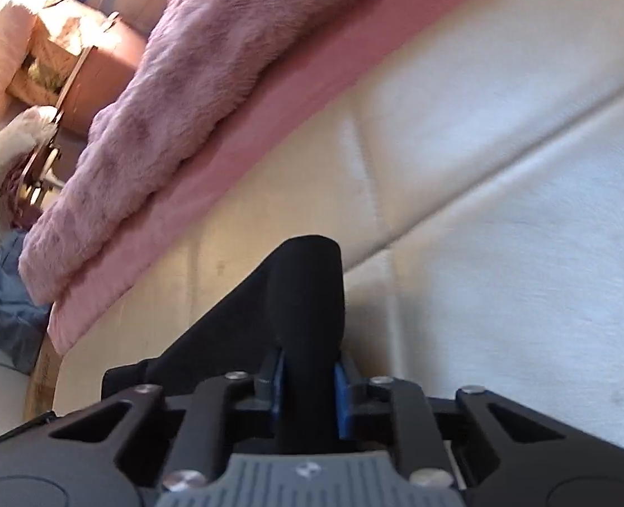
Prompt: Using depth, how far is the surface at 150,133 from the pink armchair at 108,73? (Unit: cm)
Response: 168.9 centimeters.

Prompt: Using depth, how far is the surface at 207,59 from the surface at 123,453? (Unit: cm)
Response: 38.9 centimeters.

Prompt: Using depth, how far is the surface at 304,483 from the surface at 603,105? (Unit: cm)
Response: 18.1 centimeters.

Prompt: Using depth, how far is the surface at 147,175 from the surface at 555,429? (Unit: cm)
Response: 48.2 centimeters.

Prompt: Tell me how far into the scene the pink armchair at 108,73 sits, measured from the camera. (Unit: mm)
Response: 1725 millimeters.

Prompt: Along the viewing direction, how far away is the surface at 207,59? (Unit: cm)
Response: 37.2 centimeters.

